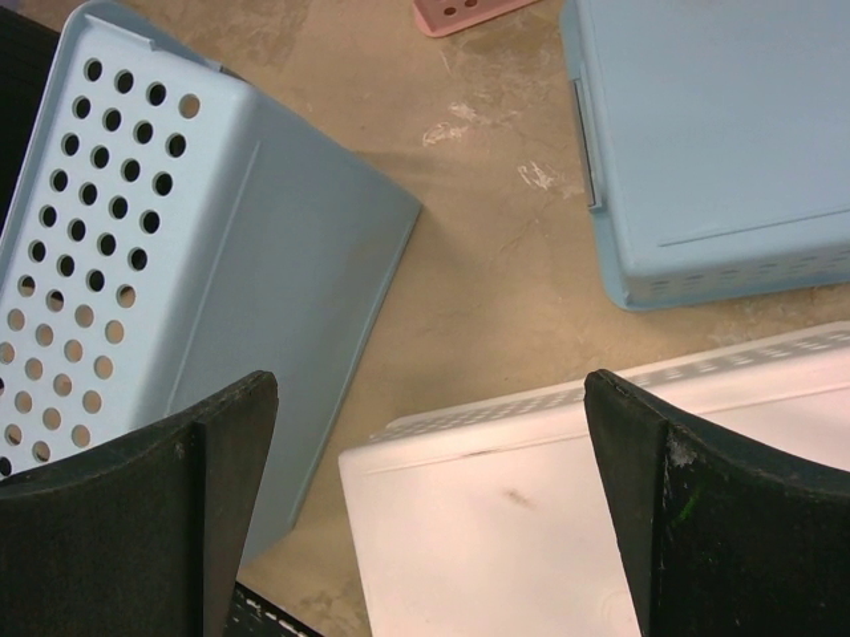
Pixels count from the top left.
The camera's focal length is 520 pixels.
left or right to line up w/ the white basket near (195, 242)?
left
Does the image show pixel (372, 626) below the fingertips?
Yes
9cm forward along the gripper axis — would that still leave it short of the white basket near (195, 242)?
No
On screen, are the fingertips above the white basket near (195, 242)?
No
